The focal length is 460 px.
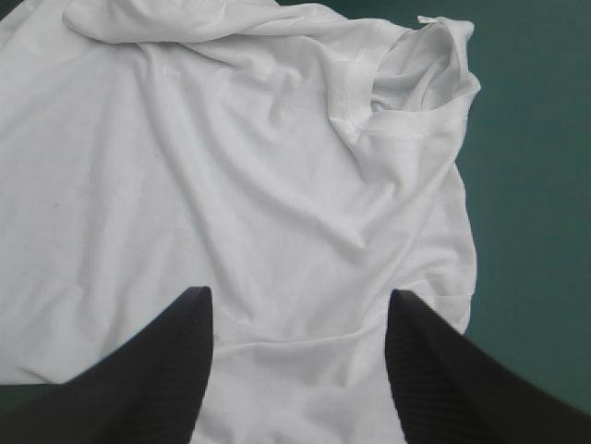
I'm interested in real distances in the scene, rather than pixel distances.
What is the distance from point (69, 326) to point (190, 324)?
299mm

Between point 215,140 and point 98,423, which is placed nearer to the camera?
point 98,423

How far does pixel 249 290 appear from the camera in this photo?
0.344 meters

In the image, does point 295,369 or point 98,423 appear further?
point 295,369

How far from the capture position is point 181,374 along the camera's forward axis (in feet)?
0.309

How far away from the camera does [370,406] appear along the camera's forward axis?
316 millimetres

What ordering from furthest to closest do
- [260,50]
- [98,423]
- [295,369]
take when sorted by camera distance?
[260,50] → [295,369] → [98,423]

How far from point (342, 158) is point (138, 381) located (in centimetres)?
32.7

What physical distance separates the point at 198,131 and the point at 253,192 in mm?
83

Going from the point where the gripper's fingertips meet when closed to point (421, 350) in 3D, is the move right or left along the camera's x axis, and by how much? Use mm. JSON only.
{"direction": "right", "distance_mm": 25}

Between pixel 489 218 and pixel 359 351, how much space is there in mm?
146

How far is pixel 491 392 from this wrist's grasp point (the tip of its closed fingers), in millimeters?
57

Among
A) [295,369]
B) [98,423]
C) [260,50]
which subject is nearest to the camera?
[98,423]

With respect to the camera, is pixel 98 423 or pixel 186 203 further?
pixel 186 203

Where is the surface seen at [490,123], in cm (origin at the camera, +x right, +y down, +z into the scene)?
(16.8, -6.6, 39.3)

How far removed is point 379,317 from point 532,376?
109mm

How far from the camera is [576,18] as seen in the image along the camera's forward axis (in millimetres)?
426

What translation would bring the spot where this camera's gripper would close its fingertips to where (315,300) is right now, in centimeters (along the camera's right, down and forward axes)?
(1.4, 4.3, 22.0)

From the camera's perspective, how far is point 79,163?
0.402 m

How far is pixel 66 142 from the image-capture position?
0.411 m

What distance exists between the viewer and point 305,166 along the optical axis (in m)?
0.385

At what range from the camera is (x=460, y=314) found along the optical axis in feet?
1.100

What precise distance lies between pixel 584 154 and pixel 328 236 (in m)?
0.220

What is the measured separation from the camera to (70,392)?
0.072 meters

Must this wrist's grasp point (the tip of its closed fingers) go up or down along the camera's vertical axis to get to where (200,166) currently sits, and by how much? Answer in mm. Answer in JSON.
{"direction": "up", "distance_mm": 61}

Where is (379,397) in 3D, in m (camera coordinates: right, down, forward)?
(0.059, 0.136, 0.318)

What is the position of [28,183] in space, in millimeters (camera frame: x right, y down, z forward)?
(-230, -15, 397)
